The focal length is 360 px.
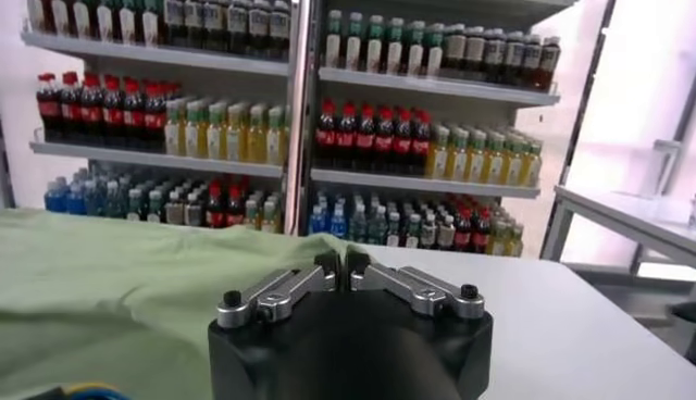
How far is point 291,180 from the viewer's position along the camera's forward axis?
1233mm

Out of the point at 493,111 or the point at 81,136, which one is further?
the point at 493,111

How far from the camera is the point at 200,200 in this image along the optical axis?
135.7 cm

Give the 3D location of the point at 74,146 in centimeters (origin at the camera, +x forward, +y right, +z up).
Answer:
(124.6, -96.8, 20.2)

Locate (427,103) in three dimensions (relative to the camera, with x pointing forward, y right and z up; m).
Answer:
(1.580, 0.333, 0.440)

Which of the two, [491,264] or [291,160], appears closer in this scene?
[491,264]

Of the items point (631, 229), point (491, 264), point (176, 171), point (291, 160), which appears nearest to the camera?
point (491, 264)

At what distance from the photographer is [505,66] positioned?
4.282 ft

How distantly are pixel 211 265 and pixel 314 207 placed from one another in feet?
3.150

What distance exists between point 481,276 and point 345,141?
91.3 centimetres

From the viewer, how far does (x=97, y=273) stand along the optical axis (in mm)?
387

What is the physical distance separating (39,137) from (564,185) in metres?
1.881

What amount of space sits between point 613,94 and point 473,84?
1133 millimetres

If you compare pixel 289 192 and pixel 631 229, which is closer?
pixel 631 229

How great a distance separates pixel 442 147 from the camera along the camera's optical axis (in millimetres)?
1332

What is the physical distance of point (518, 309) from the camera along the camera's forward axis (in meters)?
0.423

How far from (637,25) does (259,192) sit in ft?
6.593

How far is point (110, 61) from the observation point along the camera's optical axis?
4.864 ft

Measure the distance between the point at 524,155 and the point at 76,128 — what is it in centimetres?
163.8

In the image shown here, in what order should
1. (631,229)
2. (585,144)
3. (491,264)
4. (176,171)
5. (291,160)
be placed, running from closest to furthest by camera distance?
(491,264) → (631,229) → (291,160) → (176,171) → (585,144)

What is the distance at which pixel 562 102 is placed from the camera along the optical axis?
1.358m

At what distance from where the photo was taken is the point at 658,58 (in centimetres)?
184.0

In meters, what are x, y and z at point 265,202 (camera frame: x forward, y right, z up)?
(1.444, -0.345, 0.006)
